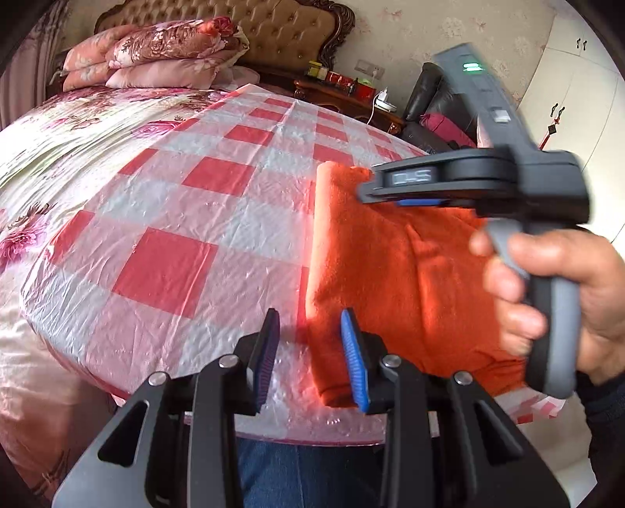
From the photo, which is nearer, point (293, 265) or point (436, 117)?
point (293, 265)

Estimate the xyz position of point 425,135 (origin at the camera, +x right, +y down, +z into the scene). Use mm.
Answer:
(506, -536, 880)

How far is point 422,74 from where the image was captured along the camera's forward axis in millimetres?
989

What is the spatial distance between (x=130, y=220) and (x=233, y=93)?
16.33 inches

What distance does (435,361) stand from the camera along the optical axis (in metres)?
0.130

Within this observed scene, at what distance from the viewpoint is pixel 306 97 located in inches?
37.48

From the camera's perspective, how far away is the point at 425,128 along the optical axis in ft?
3.192

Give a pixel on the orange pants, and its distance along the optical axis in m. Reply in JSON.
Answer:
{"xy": [391, 281], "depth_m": 0.163}

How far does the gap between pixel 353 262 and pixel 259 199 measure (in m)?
0.096

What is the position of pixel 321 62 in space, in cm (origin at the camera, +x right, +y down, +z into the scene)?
(6.0, -114.4, 108.0)

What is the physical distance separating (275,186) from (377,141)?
323 mm

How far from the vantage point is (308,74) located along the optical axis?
106.7cm

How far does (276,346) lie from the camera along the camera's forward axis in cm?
10.6

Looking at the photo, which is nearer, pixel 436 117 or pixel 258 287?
pixel 258 287

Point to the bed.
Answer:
[98, 164]

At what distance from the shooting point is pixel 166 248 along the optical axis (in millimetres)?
136

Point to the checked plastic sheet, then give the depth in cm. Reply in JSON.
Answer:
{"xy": [234, 219], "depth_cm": 17.1}

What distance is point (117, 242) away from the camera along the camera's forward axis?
4.88 inches

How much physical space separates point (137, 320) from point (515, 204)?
0.697 ft

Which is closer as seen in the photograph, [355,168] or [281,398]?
[281,398]
